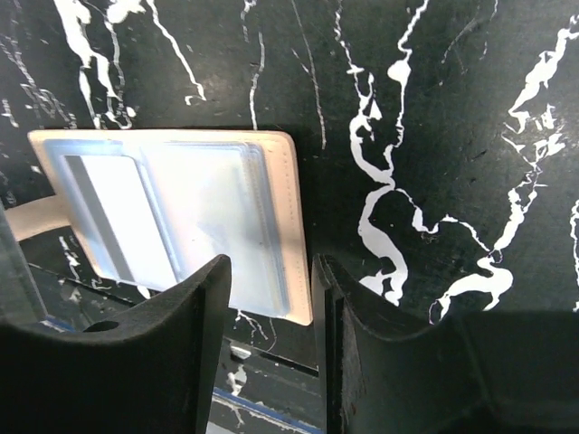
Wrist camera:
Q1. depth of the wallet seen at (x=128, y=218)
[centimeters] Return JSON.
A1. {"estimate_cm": 19.7}

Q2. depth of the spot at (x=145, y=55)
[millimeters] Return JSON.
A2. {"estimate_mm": 149}

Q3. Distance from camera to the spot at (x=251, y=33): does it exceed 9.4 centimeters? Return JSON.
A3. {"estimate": true}

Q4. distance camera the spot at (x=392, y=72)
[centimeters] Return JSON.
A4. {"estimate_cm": 11.9}

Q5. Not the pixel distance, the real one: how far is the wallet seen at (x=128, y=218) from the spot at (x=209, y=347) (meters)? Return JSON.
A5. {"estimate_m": 0.123}

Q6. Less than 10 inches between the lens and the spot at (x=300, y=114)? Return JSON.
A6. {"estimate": true}

